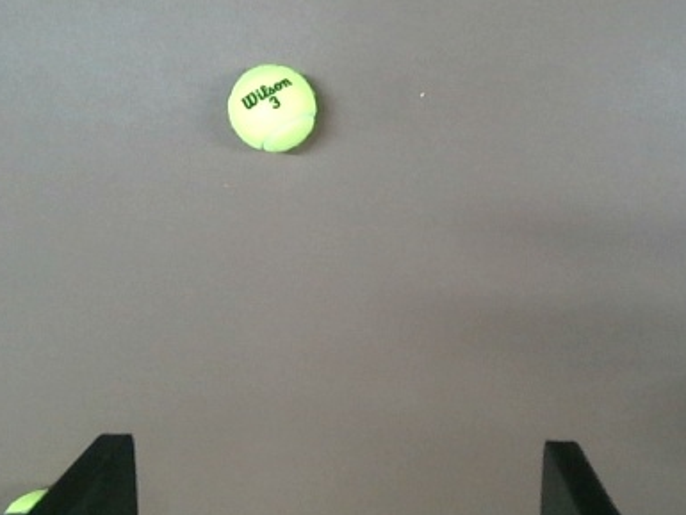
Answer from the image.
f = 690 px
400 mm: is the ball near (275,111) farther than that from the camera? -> yep
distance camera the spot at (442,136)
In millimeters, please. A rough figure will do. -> 581 mm
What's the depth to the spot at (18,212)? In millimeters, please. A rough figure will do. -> 611 mm
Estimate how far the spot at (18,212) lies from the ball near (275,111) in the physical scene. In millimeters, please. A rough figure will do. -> 256 mm
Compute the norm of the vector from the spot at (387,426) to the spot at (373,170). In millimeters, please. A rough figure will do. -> 231 mm
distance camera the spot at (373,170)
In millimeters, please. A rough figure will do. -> 589 mm
